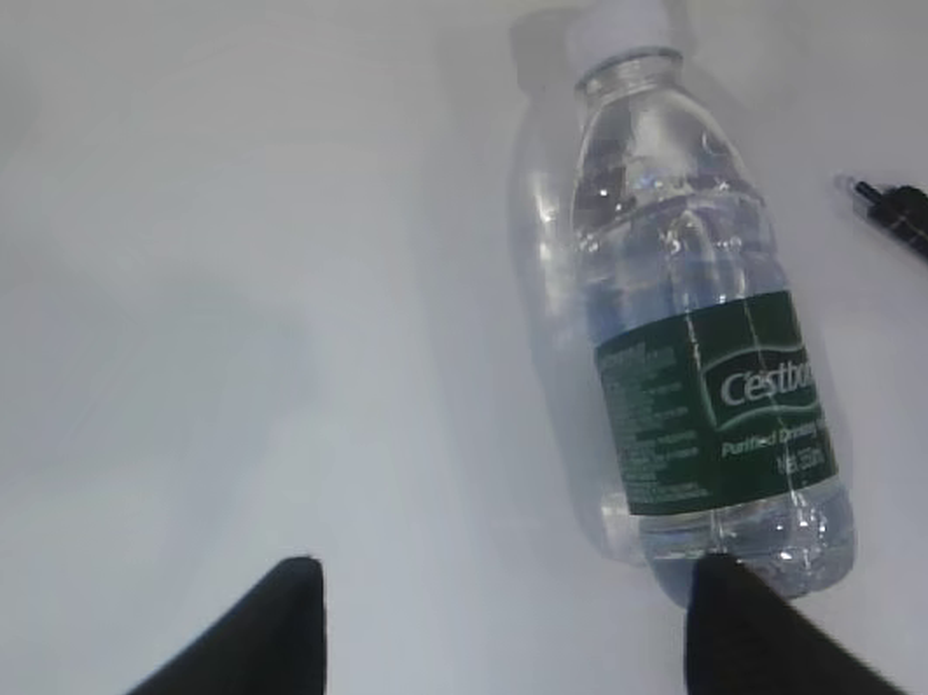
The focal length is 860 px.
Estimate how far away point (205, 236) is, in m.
0.290
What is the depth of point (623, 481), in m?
0.259
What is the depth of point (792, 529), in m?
0.231
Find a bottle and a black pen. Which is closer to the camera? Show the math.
Bottle: pixel (701, 357), depth ≈ 23.1 cm
Black pen: pixel (902, 210), depth ≈ 28.3 cm
Comparison: 23.1 < 28.3
Answer: bottle
